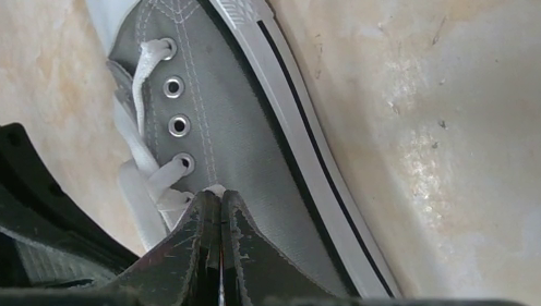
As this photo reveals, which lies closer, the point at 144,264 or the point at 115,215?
the point at 144,264

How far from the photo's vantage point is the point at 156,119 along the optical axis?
197mm

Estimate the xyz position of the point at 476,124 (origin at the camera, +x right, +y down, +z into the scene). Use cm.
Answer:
(6.7, -0.9, 16.0)

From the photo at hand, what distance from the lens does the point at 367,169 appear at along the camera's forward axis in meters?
0.196

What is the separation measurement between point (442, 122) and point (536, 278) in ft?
0.193

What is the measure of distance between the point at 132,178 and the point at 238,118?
0.054 meters

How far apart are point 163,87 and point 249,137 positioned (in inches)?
1.65

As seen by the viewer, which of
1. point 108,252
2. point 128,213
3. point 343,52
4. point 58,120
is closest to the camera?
point 343,52

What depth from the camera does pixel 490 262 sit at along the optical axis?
0.171 metres

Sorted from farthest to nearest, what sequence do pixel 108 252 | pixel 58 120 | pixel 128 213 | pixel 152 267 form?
pixel 58 120 → pixel 128 213 → pixel 108 252 → pixel 152 267

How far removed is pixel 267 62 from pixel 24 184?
12.5 cm

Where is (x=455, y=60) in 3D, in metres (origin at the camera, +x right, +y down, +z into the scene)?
(0.060, -0.030, 0.157)

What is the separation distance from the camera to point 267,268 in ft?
0.282

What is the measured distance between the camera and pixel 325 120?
203mm

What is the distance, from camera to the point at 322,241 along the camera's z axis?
0.624ft

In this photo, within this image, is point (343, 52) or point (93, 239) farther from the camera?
point (93, 239)

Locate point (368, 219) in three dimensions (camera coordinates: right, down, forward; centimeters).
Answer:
(4.1, 2.8, 20.4)

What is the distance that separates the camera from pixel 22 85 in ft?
1.532

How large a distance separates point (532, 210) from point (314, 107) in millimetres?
89

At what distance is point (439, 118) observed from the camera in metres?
0.167

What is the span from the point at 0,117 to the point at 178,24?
47.2 cm

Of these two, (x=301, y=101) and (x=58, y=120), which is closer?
(x=301, y=101)

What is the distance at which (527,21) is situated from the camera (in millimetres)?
140
